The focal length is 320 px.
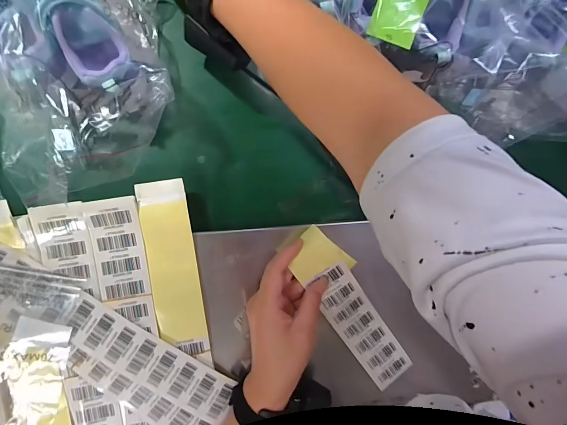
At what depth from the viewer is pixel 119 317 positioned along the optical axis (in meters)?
0.33

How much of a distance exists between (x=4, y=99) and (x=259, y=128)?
249 millimetres

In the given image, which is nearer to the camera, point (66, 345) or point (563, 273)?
point (563, 273)

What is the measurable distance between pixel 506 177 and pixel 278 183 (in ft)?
0.82

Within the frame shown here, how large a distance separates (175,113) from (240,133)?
0.08 m

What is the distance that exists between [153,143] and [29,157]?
0.12 m

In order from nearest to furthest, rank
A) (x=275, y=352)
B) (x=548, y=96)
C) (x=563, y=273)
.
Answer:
(x=563, y=273) → (x=275, y=352) → (x=548, y=96)

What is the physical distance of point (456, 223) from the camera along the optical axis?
176mm

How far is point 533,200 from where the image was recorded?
0.563 ft

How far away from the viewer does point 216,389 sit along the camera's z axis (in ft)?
1.16

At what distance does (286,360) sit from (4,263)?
0.30m

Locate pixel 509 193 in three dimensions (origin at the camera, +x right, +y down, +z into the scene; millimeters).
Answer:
(116, -10, 174)

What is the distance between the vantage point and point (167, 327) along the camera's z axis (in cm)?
34.3

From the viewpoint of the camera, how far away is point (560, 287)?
153mm

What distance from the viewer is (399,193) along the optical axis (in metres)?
0.20

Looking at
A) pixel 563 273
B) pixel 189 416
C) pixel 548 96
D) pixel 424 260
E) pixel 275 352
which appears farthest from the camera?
pixel 548 96

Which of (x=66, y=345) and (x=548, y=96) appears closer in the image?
(x=66, y=345)

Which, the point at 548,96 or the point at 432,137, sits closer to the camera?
the point at 432,137

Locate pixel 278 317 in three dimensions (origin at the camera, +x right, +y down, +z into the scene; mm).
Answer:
(-6, 101, 311)

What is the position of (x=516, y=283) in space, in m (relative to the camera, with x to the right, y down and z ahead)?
(0.110, 0.034, 0.161)

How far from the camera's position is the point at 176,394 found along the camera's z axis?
13.31 inches

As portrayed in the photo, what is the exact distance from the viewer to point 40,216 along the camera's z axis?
306 mm

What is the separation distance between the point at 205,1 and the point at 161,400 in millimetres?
390
